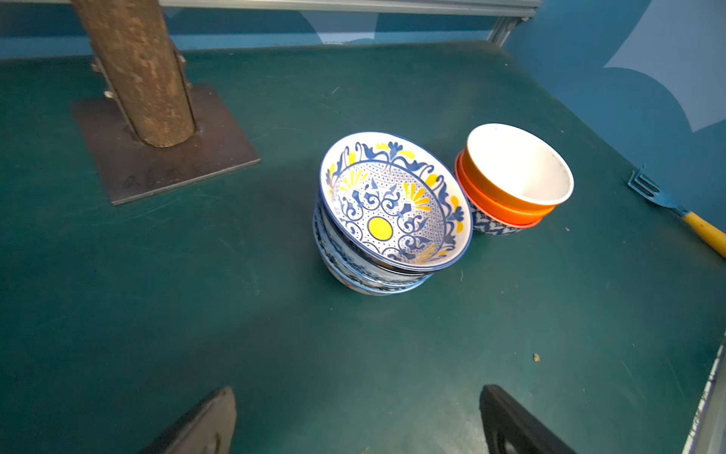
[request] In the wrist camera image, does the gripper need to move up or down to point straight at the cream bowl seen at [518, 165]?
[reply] up
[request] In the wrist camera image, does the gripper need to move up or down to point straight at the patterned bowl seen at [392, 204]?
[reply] up
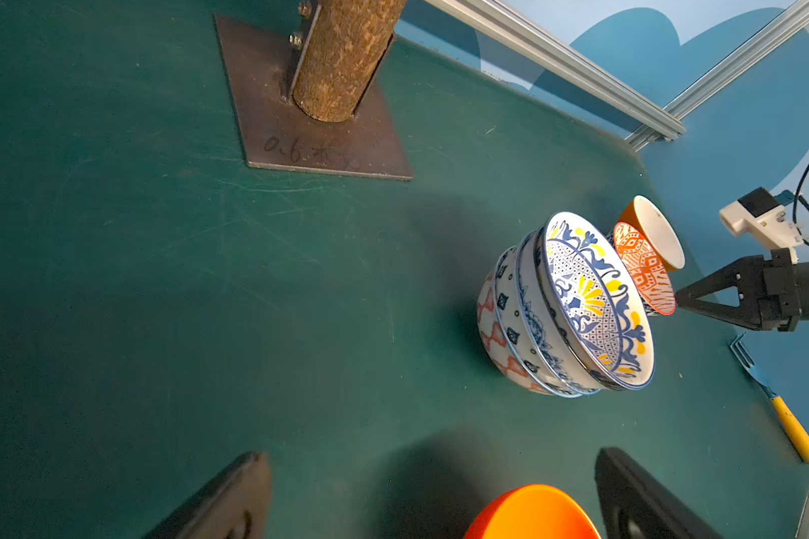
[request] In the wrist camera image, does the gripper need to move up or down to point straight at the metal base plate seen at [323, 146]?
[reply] up
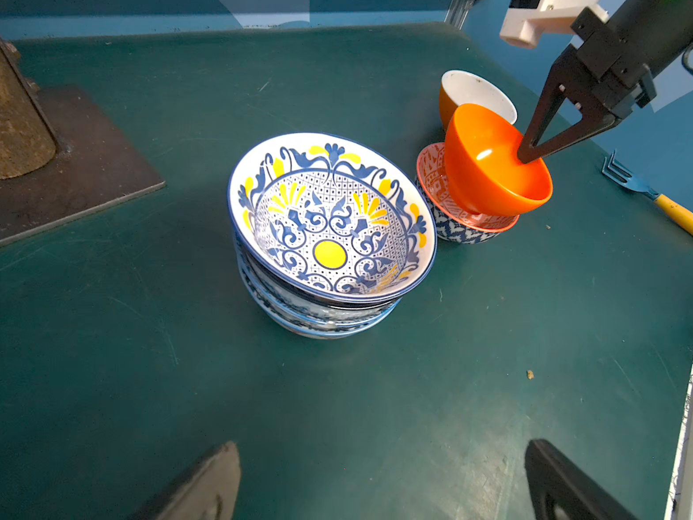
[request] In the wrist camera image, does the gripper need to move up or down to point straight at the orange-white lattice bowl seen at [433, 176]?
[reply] up
